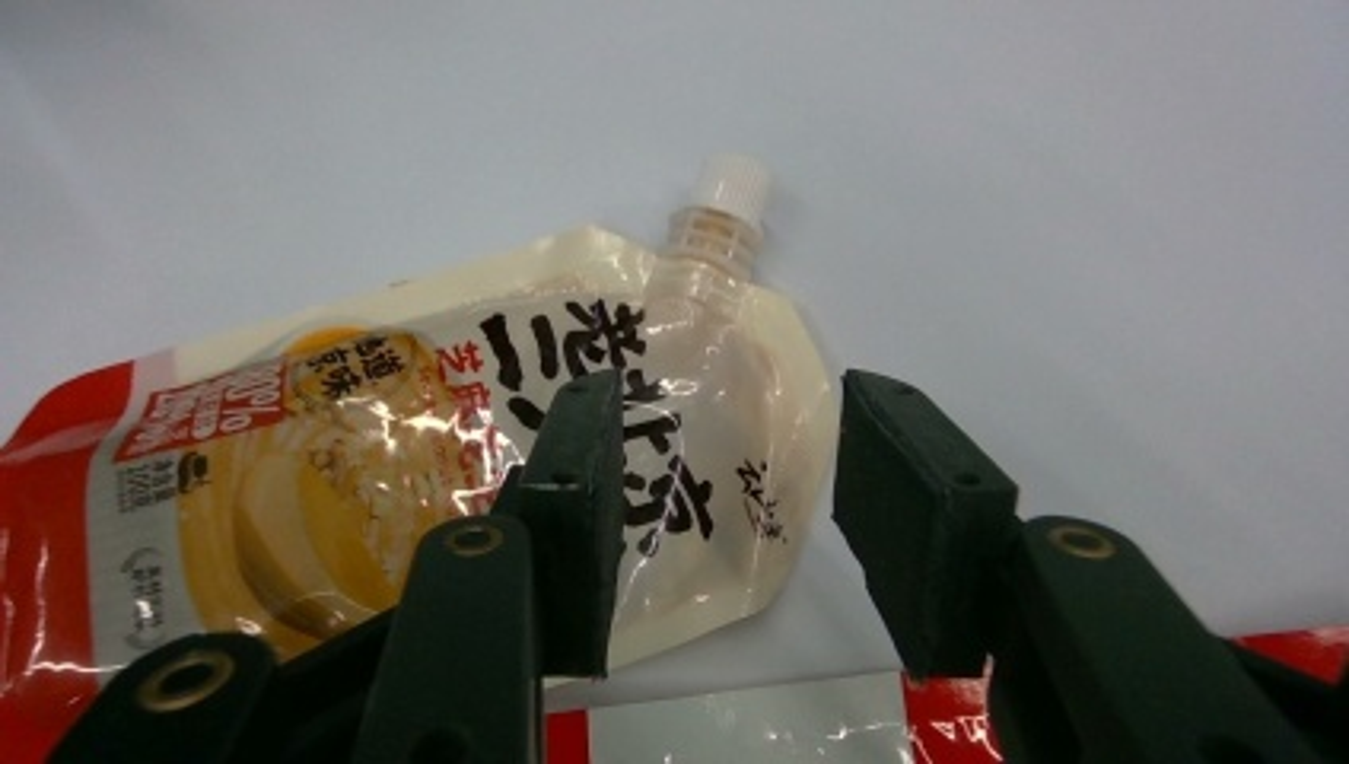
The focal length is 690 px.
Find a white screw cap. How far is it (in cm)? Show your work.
Location: (733, 189)
Endpoints: (700, 172), (765, 199)
Size in pixels = sqrt((765 - 700)^2 + (199 - 172)^2) = 70 px
True size ≈ 1.6 cm
Depth = focal length * true size / size in pixels = 690 * 1.6 / 70 = 15.8 cm
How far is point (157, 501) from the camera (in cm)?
12.1
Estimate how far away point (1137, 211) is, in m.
0.17
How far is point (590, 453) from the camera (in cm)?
7.8
